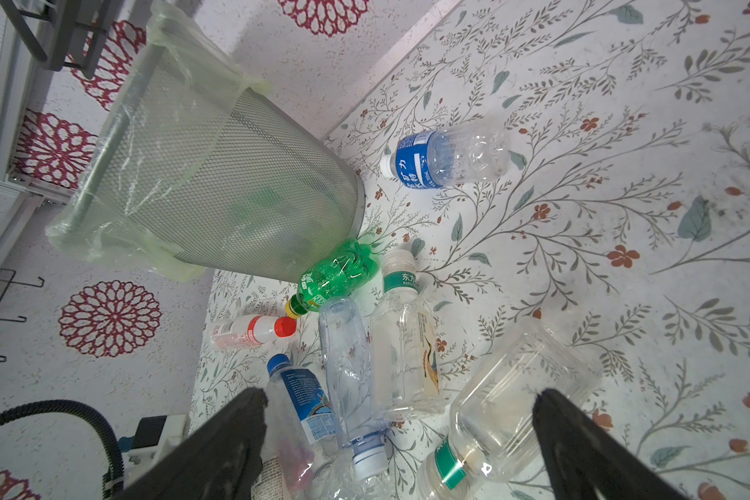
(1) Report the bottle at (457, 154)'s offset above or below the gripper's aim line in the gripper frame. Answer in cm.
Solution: It's 2.9cm up in the gripper's frame.
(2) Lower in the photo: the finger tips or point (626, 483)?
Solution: In the photo, point (626, 483) appears lower than the finger tips.
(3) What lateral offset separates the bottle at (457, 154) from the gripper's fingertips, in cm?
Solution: I'd say 6.2cm to the right.
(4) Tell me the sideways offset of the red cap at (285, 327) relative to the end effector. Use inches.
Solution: Looks like 7.7in to the left.
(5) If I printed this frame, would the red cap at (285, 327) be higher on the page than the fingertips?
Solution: Yes.
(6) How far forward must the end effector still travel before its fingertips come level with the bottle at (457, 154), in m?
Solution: Something like 0.281m.
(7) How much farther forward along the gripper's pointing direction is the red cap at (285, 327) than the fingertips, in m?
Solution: I'd say 0.297m.
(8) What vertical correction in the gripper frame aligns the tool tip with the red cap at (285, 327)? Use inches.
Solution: Move 9.1in down.
